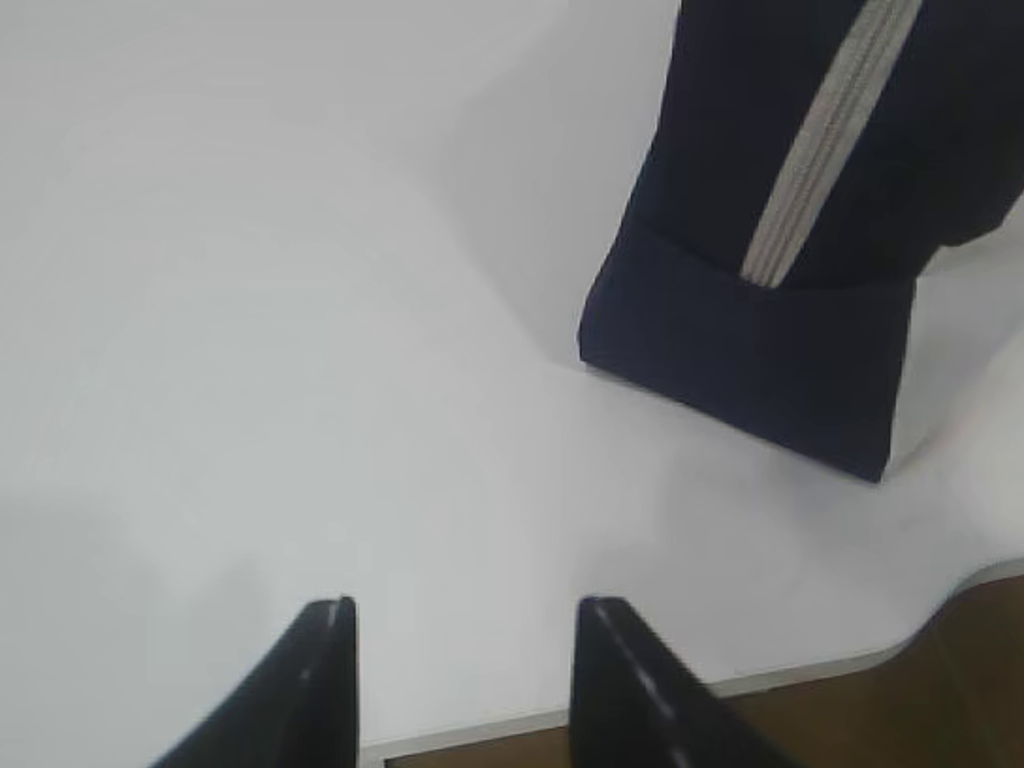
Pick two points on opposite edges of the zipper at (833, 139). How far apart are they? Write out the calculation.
Actual size ≈ 1.7 cm
Endpoints: (802, 124), (851, 149)
Size in the image = √((851 - 802)² + (149 - 124)²) = 55 px
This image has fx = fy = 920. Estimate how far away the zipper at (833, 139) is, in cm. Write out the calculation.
Distance = focal length × actual size / size in the image = 920 × 1.7 / 55 = 28.4 cm
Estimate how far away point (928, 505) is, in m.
0.368
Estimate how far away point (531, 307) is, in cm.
44.9
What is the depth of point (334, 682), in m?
0.100
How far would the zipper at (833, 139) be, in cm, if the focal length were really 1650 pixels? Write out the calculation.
Distance = focal length × actual size / size in the image = 1650 × 1.7 / 55 = 51.0 cm
